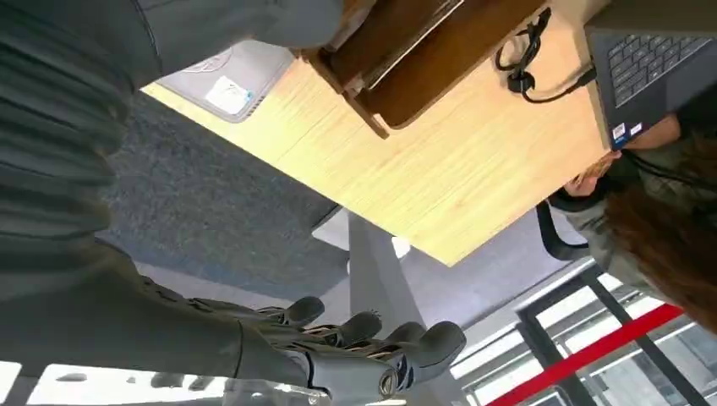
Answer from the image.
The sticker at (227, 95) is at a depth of 10in.
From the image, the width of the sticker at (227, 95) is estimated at 1in.
